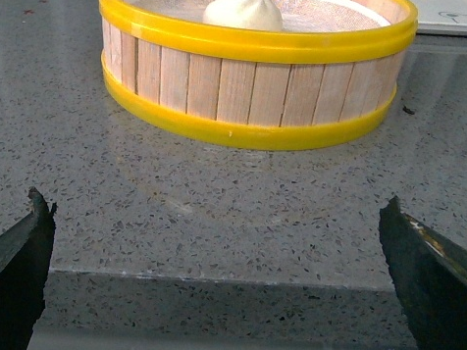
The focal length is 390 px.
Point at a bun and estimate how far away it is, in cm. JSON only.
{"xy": [242, 7], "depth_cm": 26.9}
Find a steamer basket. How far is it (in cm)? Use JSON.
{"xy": [256, 89], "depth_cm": 20.6}
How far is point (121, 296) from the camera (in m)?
0.156
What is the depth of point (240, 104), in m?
0.212
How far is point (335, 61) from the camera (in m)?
0.198
